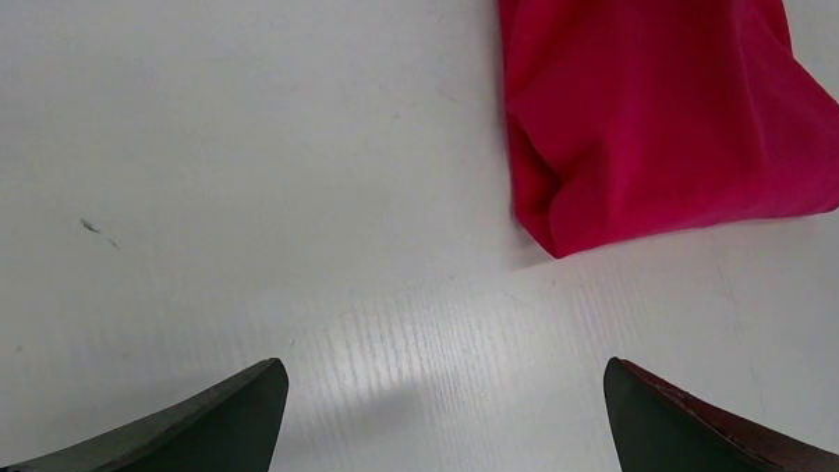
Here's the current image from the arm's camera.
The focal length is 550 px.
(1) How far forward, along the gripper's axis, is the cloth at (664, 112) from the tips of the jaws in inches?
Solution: Approximately 5.7 in
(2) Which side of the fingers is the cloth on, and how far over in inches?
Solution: 3.9 in right
